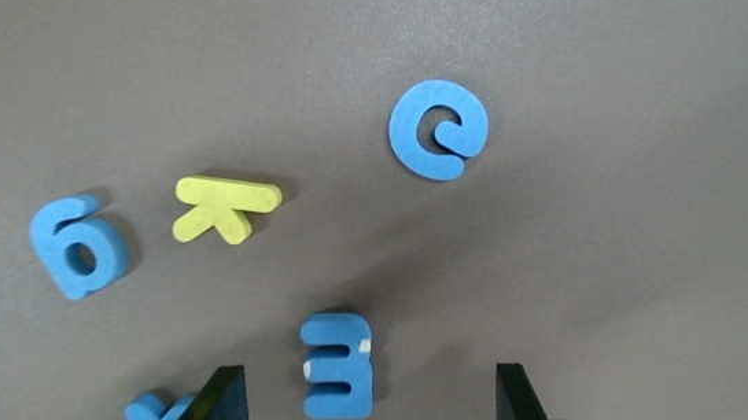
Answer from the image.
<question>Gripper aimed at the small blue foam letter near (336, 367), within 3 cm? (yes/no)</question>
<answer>yes</answer>
